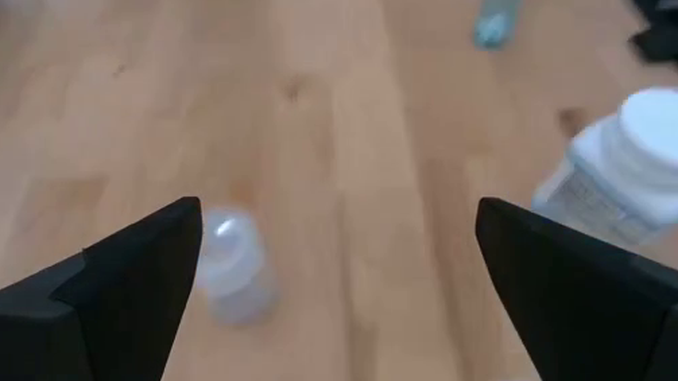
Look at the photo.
Question: camera to the bottle located at 634,182 distance pls
[centimetres] Reply in plain English.
Answer: It's 16.9 cm away.

Question: For alignment with the bottle located at 634,182, what lateral step should the arm take in centimetres? Reply in plain English.
Answer: Close to 12.1 cm to the right.

